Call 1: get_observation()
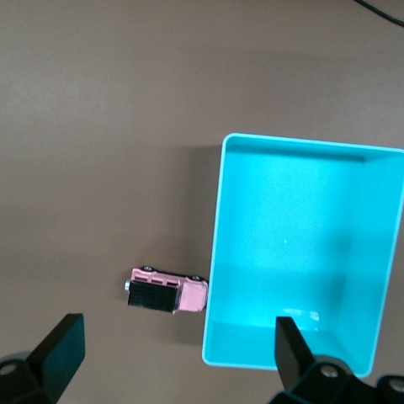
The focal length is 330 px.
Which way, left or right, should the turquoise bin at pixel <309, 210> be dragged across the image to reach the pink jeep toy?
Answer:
left
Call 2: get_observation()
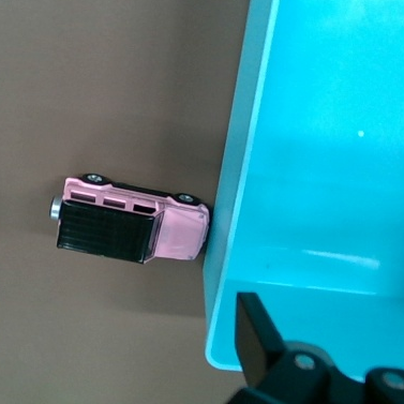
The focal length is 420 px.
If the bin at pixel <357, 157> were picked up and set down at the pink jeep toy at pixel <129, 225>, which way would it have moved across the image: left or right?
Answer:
left
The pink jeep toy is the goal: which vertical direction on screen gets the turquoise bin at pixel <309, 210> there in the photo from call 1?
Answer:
down
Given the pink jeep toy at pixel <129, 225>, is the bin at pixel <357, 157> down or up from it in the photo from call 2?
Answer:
up
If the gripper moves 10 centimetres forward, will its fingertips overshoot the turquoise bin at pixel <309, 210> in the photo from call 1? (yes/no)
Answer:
no
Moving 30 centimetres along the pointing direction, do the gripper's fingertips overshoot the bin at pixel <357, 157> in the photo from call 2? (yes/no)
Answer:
yes
